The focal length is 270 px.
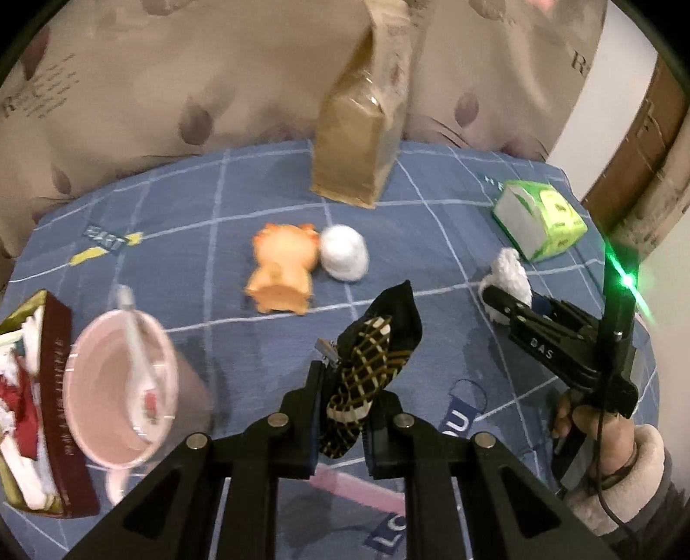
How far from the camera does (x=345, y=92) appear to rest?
0.197 meters

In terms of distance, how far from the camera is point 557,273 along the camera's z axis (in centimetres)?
28.5

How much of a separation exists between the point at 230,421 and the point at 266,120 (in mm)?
389

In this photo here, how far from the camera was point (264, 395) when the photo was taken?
0.178m

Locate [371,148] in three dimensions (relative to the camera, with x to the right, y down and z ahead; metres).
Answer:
(0.026, -0.127, 0.234)

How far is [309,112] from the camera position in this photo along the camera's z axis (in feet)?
1.124

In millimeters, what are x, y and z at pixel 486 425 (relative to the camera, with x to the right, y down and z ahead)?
(120, 120, 176)

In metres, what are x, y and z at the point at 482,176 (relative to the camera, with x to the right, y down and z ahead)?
(0.231, -0.178, 0.380)

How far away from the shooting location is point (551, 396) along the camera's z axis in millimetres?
188

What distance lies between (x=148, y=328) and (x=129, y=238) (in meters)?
0.207

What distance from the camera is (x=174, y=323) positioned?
0.198 meters

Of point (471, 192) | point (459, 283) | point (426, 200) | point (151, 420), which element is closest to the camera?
point (151, 420)

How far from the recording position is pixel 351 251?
21.5 centimetres

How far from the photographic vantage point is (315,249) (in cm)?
21.9

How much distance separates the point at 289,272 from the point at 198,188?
0.709 ft

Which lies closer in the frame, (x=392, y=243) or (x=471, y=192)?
(x=392, y=243)

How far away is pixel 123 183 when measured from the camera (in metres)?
0.298

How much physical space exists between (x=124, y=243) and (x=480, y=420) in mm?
421

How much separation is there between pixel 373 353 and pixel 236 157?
1.187 feet

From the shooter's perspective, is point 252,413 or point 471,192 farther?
point 471,192

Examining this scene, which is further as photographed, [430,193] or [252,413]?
[430,193]

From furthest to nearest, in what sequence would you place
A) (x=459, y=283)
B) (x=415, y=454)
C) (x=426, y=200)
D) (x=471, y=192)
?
(x=471, y=192), (x=426, y=200), (x=459, y=283), (x=415, y=454)

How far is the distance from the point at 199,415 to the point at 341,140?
0.262 meters
